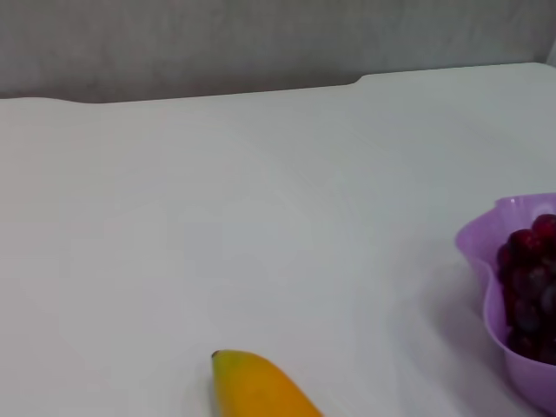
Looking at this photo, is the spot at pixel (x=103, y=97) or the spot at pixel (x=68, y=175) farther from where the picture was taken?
The spot at pixel (x=103, y=97).
